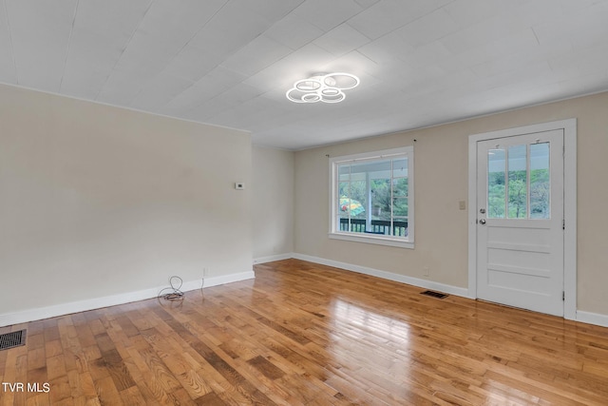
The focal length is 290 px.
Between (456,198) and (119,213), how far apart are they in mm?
4569

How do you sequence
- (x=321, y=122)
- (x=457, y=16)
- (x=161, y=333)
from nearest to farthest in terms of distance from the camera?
(x=457, y=16)
(x=161, y=333)
(x=321, y=122)

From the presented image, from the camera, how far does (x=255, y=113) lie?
12.8 ft

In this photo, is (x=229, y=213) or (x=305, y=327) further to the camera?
(x=229, y=213)

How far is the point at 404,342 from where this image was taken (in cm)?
269

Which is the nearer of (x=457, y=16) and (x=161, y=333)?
(x=457, y=16)

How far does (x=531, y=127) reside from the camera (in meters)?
3.51

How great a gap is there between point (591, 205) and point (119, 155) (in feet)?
18.1

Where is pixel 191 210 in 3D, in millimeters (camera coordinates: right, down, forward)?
(-1676, 113, 4320)

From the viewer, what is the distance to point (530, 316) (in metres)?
3.36

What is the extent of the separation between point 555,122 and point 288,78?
10.2 feet

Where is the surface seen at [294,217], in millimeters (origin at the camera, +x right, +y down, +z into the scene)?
(-231, 331, 6730)

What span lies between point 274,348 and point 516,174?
352 centimetres

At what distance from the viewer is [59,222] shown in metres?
3.28

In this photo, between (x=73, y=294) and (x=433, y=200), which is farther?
(x=433, y=200)

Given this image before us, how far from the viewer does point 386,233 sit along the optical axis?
519cm

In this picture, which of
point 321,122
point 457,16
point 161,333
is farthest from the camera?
point 321,122

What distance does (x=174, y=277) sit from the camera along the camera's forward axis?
13.5 ft

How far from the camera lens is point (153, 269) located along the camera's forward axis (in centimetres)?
394

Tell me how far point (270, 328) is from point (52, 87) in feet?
11.3

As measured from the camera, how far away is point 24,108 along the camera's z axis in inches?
122

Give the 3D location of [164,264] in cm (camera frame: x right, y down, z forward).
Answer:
(-194, 86, 405)

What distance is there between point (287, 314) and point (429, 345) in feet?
5.03
